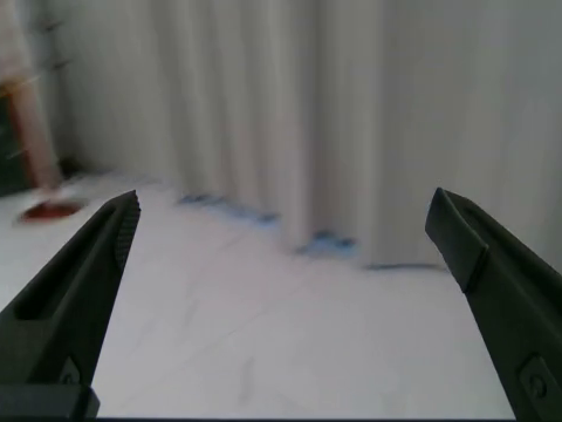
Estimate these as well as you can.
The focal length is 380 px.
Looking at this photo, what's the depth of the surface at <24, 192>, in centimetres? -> 265.0 cm
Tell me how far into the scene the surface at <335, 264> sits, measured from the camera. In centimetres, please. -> 162.5 cm
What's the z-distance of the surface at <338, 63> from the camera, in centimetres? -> 134.5 cm
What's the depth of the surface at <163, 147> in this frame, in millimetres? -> 2138 mm
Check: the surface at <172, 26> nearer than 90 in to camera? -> yes
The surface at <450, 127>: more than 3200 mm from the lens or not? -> no
